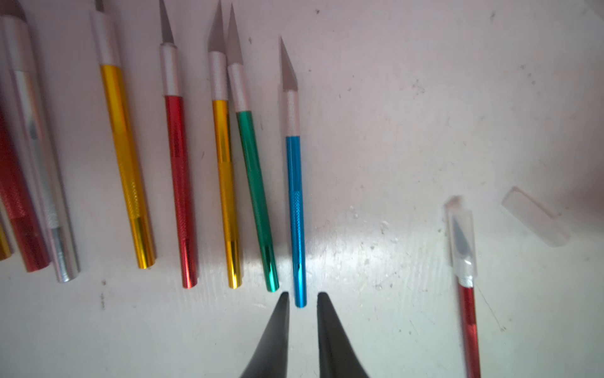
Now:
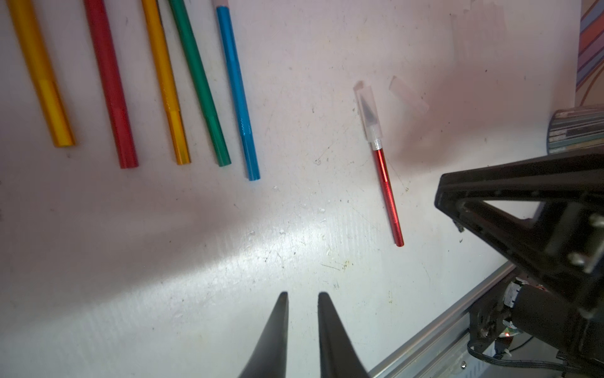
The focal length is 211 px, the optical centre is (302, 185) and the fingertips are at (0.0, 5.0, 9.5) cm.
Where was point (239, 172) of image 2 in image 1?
[287, 297]
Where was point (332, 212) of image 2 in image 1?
[386, 341]
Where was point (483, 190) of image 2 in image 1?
out of view
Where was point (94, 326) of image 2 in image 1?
out of view
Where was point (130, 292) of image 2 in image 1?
out of view
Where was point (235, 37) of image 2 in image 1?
[301, 162]
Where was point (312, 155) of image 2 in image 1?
[372, 279]
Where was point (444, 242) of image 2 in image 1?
out of view
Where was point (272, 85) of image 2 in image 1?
[336, 206]
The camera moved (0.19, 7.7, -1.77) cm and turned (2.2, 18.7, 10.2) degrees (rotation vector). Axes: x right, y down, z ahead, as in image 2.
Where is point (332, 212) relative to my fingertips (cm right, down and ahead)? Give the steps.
Match in image 1: (386, 341)
Lens distortion: small
Corrected for the turn = (386, 341) rotated by (-2.2, -18.7, -10.2) degrees = (339, 329)
Parallax in y = 329 - 212 = 117 px
Pixels from centre = 329 - 185 = 144 px
Depth = (focal length × move down - pixels from centre × move ahead) / parallax = (211 × 7.7 - 144 × (-1.77)) / 117 = (1624.7 - (-254.88)) / 117 = 1879.58 / 117 = 16.1 cm
Right of the camera ≈ 2.2 cm
Down from the camera ≈ 1.9 cm
Offset = (right, down, depth) - fingertips = (2.2, 1.9, 16.1) - (0.0, 5.0, 9.5) = (2.2, -3.1, 6.6) cm
Between the fingers? no
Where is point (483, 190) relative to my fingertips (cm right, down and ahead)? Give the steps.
Match in image 1: out of view, so can't triangulate
Depth ≈ 13.4 cm
Right of the camera = (x - centre x) × depth / focal length = (483 - 302) × 13.4 / 211 = 11.5 cm
Down from the camera = (y - centre y) × depth / focal length = (190 - 185) × 13.4 / 211 = 0.3 cm
Offset = (right, down, depth) - fingertips = (11.5, 0.3, 13.4) - (0.0, 5.0, 9.5) = (11.5, -4.7, 3.9) cm
Between the fingers? no
